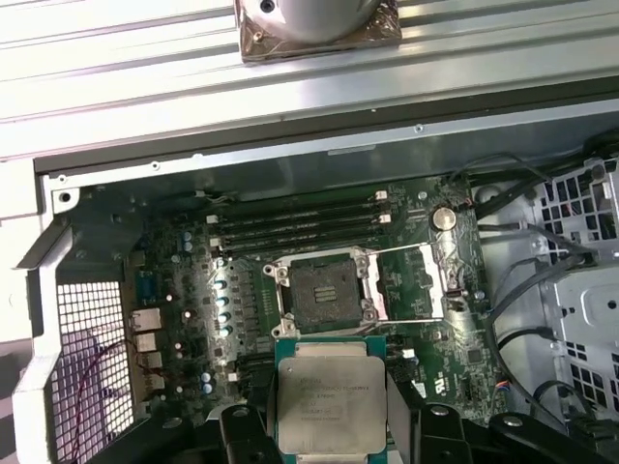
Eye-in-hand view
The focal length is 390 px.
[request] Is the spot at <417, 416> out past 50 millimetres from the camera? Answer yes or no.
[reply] yes
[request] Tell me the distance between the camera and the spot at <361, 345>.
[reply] ~166 millimetres
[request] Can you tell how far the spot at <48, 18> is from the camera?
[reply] ~389 millimetres
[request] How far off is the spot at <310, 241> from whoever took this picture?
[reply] ~342 millimetres
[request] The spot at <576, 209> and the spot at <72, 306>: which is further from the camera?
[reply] the spot at <576, 209>
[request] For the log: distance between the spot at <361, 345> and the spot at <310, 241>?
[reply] ~182 millimetres
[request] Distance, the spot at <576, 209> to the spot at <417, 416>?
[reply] ~271 millimetres
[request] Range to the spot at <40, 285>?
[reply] ~213 millimetres
